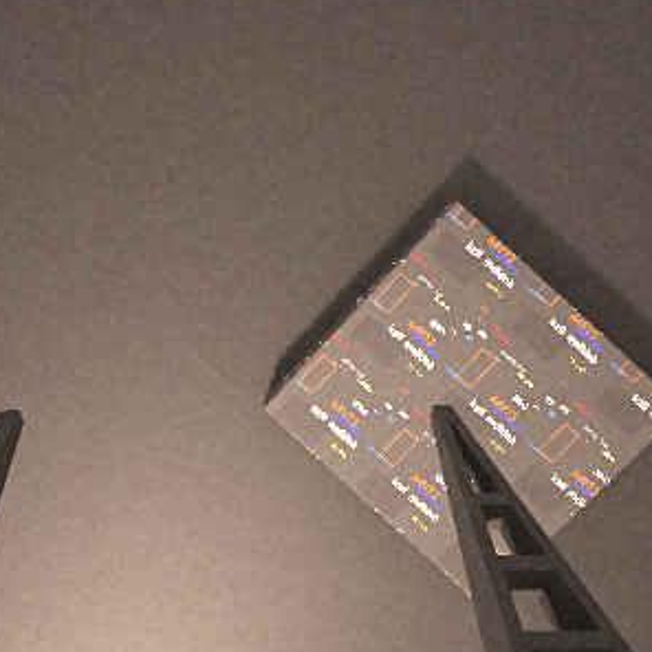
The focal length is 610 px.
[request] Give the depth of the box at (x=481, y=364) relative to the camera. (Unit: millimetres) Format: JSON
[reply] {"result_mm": 375}
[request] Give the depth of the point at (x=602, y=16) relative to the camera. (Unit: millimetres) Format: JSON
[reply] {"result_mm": 378}
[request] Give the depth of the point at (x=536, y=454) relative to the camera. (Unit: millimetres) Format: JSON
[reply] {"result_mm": 384}
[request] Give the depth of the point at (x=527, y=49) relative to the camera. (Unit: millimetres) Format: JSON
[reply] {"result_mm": 377}
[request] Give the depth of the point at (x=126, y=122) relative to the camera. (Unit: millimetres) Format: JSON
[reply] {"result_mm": 366}
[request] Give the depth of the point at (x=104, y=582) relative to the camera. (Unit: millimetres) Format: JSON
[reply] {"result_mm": 401}
